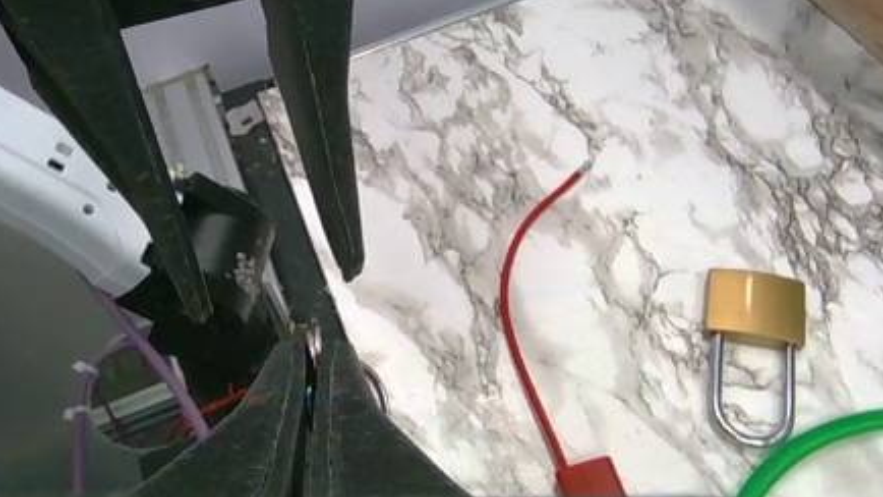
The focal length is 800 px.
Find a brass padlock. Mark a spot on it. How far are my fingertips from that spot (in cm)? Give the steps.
Where the fingertips would meet: at (318, 363), depth: about 14.9 cm
Brass padlock: at (755, 308), depth: about 48.9 cm
Ahead = object depth - fingertip depth = 48.9 - 14.9 = 34.0 cm
Right of the fingertips: about 25.5 cm
Down from the fingertips: about 1.2 cm
Straight-line distance = sqrt(ahead^2 + right^2 + down^2) = sqrt(34.0^2 + 25.5^2 + 1.2^2) = 42.5 cm
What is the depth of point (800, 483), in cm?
44.3
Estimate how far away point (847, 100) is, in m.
0.585
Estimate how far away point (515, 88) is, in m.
0.647
